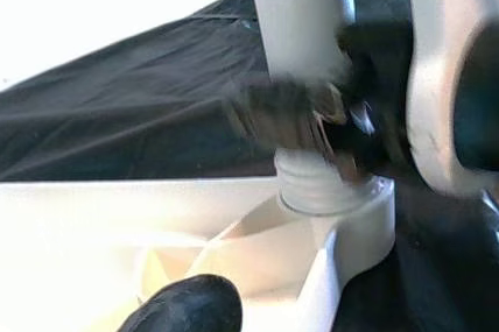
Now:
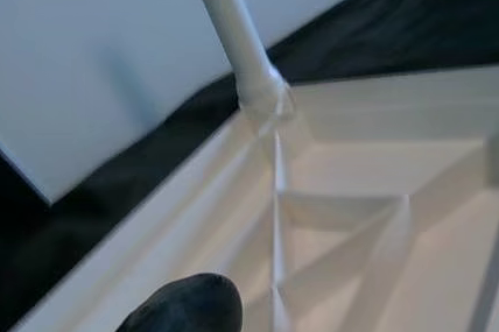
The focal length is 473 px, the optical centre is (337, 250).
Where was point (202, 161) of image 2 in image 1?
out of view
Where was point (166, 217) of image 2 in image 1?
out of view
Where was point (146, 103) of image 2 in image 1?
out of view
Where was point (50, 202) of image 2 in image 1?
out of view
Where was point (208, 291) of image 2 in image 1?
on the gripper
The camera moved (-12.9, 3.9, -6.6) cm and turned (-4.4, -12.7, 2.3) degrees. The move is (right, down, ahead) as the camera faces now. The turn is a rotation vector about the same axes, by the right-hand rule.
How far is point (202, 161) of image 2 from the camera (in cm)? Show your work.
In image 1: out of view, so can't triangulate
Depth ≈ 36.4 cm
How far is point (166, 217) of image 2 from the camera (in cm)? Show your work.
In image 1: out of view, so can't triangulate
Depth ≈ 34.0 cm
